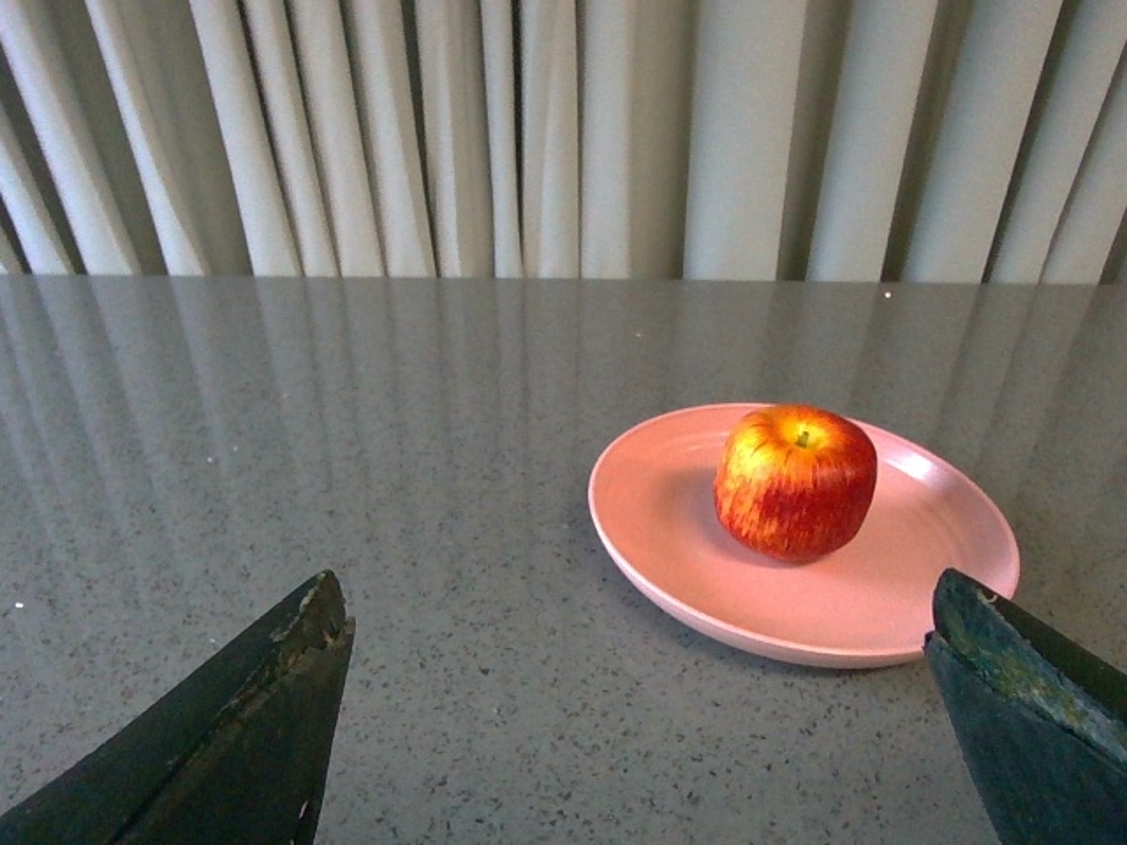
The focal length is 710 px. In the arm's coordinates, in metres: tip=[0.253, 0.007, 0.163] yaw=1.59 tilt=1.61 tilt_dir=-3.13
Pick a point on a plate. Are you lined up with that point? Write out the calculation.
Plate: at (654, 527)
Spot straight below the gripper: below the picture
Gap right in the picture: about 0.041 m
Gap up in the picture: about 0.207 m
Picture right, in the arm's axes = (cos(yaw), sin(yaw)) = (cos(1.59), sin(1.59)) = (-0.019, 1.000)
Picture up, in the arm's axes = (-sin(yaw), cos(yaw)) = (-1.000, -0.019)
Move = gap right * picture right + gap up * picture up = 0.041 * (-0.019, 1.000) + 0.207 * (-1.000, -0.019) = (-0.208, 0.037) m
Goal = tip + move = (0.253, 0.007) + (-0.208, 0.037) = (0.045, 0.044) m
Length of the move = sqrt((-0.208)^2 + 0.037^2) = 0.211 m
Lined up (within 0.02 m)? 0.211 >= 0.02, so no
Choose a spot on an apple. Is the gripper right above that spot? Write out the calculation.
Apple: at (795, 484)
Spot straight below the gripper: below the picture
Gap right in the picture: about 0.091 m
Gap up in the picture: about 0.169 m
Picture right, in the arm's axes = (cos(yaw), sin(yaw)) = (cos(1.59), sin(1.59)) = (-0.019, 1.000)
Picture up, in the arm's axes = (-sin(yaw), cos(yaw)) = (-1.000, -0.019)
Move = gap right * picture right + gap up * picture up = 0.091 * (-0.019, 1.000) + 0.169 * (-1.000, -0.019) = (-0.171, 0.088) m
Goal = tip + move = (0.253, 0.007) + (-0.171, 0.088) = (0.082, 0.095) m
Length of the move = sqrt((-0.171)^2 + 0.088^2) = 0.192 m
Lined up (within 0.02 m)? 0.192 >= 0.02, so no
